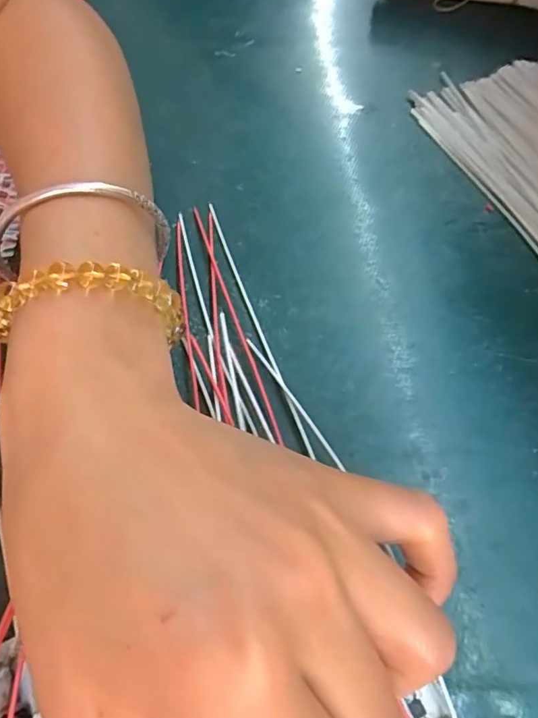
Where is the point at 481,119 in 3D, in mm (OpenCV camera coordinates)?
(109, -125, 259)

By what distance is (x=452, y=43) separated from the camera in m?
0.290

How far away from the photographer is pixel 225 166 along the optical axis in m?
0.254

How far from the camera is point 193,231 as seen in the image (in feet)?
0.757

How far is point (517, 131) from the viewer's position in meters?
0.252

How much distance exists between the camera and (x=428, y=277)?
0.222 meters

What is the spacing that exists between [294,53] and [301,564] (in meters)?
0.287

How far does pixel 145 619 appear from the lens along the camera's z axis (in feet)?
0.309

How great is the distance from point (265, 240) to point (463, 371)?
0.099 meters

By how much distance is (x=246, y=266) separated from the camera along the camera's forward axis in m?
0.221

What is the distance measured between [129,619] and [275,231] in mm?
172

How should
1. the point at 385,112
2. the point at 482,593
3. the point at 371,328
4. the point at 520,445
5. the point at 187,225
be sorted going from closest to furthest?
the point at 482,593, the point at 520,445, the point at 371,328, the point at 187,225, the point at 385,112

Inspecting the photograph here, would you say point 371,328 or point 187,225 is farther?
point 187,225

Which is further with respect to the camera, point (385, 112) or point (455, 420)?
point (385, 112)

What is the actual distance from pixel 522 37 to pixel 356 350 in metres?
0.222

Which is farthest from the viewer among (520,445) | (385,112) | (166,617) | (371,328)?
(385,112)

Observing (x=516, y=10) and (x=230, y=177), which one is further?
(x=516, y=10)

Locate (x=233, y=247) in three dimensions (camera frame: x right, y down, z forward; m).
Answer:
(-0.017, -0.053, 0.227)

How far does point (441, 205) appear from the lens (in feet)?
0.782

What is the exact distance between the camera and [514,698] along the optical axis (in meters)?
0.155

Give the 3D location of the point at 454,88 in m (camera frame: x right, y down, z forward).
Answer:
(0.100, -0.148, 0.269)

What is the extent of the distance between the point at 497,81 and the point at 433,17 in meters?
0.078

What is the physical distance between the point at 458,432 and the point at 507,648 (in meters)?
0.065
